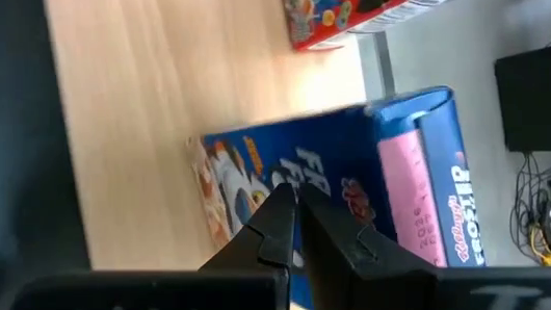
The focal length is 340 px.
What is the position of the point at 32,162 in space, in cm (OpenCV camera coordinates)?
(-13.2, 0.4, 18.1)

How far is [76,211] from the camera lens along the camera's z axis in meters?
0.192

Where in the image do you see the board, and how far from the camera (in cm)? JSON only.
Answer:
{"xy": [148, 62], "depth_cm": 17.3}

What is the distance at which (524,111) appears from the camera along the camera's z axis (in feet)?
6.749

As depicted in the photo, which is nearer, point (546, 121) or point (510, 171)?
point (546, 121)

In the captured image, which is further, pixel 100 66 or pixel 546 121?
pixel 546 121

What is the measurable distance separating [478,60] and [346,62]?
222.7cm

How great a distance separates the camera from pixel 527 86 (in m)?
2.018

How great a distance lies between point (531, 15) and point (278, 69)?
10.144 feet

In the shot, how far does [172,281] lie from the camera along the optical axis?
0.116 ft

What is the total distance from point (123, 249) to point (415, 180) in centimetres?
14.0

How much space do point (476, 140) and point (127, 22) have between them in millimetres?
2226

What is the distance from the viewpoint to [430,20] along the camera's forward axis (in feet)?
5.926

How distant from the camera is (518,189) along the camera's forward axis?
2.242m

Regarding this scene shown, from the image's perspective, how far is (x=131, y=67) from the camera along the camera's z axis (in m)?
0.168

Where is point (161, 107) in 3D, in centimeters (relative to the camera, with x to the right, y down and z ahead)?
(-6.0, -2.5, 17.6)

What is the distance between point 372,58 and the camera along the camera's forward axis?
154.8 centimetres

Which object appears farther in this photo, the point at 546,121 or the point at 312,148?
the point at 546,121
